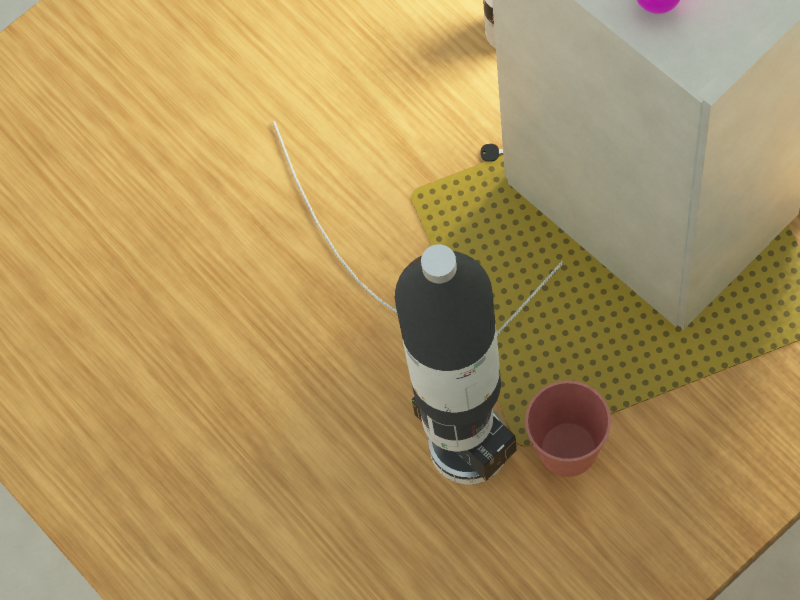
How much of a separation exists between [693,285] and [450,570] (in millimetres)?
394

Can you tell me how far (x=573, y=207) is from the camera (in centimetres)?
235.0

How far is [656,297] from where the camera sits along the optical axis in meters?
2.36

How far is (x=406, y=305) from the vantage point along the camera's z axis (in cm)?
193.6

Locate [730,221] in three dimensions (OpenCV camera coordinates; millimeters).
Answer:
(335, -80, 2213)

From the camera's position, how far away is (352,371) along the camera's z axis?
7.849 feet

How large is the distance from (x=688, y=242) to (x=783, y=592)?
1.05m

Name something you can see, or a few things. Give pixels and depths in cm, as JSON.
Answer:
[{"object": "key", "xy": [490, 152], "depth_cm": 247.4}]

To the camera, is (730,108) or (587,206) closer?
(730,108)

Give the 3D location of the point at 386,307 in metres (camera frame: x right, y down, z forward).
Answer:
(-0.015, 0.008, 2.418)

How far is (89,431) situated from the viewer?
7.838 ft

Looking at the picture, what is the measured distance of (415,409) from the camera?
2306mm

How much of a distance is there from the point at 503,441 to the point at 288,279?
1.116 feet

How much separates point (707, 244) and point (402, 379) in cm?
38.4

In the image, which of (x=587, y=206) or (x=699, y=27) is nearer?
(x=699, y=27)

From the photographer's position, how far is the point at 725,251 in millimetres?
2283

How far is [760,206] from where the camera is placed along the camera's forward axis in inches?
89.17
